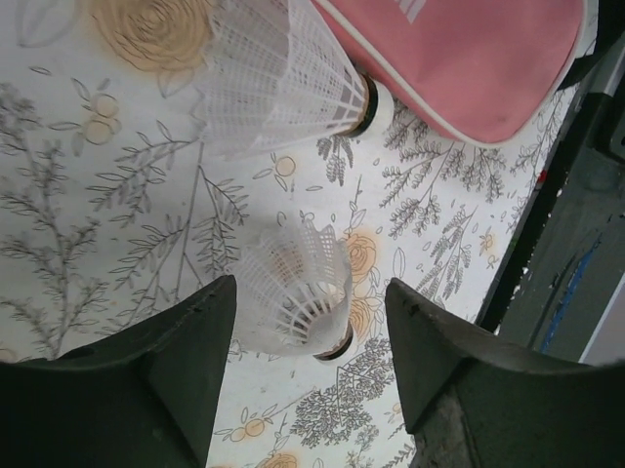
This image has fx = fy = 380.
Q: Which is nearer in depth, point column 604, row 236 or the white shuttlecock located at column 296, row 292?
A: white shuttlecock located at column 296, row 292
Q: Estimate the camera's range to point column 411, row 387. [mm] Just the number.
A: 107
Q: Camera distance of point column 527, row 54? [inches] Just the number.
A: 7.2
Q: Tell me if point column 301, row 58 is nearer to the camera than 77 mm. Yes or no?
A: no
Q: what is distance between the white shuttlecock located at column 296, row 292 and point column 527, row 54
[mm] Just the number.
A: 163
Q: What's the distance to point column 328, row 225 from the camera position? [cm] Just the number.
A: 19.5
